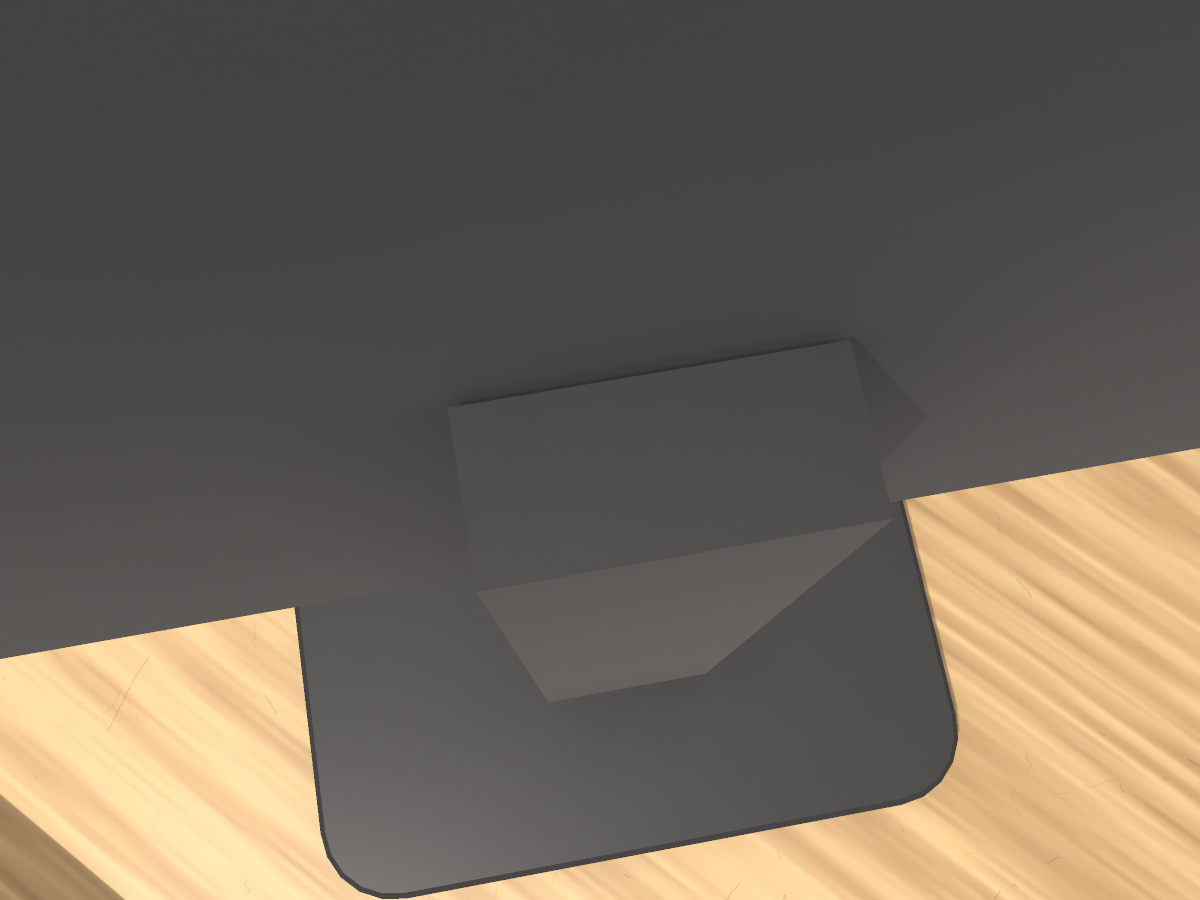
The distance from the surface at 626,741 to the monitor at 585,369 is 0.28 meters.
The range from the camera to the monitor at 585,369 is 0.16 meters.
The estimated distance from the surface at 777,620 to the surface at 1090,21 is 0.34 meters.
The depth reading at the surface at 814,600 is 0.43 meters.
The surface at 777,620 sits 0.42 meters from the camera.
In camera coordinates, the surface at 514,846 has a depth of 0.40 meters.
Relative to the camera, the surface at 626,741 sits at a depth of 0.41 meters.
